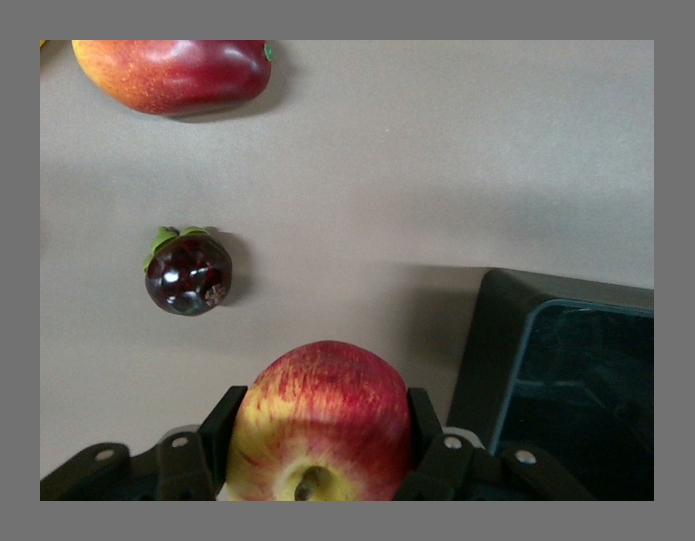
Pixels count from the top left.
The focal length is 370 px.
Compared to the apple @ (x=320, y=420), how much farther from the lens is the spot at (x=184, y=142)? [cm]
16 centimetres more distance.

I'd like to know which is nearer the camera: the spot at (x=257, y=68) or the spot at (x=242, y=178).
The nearer one is the spot at (x=257, y=68).

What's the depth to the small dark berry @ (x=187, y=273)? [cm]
25 centimetres from the camera.

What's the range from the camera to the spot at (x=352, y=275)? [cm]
30 centimetres from the camera.

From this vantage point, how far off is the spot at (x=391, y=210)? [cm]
Roughly 29 centimetres.

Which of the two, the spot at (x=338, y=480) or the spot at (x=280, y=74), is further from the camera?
I think the spot at (x=280, y=74).

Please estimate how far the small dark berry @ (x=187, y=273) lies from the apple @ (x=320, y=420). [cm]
It's about 18 centimetres.

